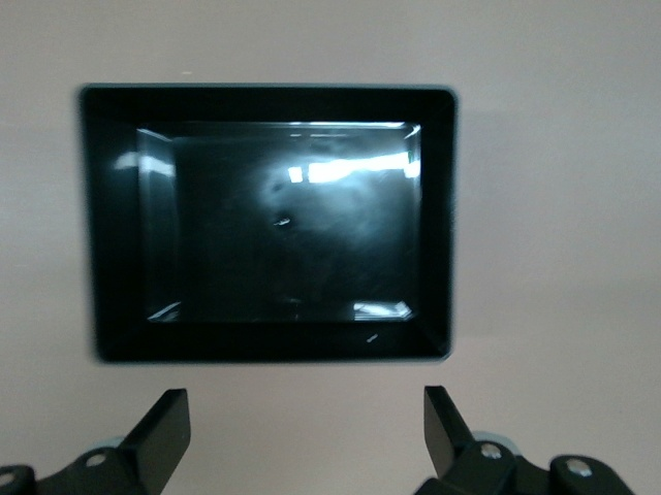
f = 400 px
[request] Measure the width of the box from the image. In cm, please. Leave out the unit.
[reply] 33.8
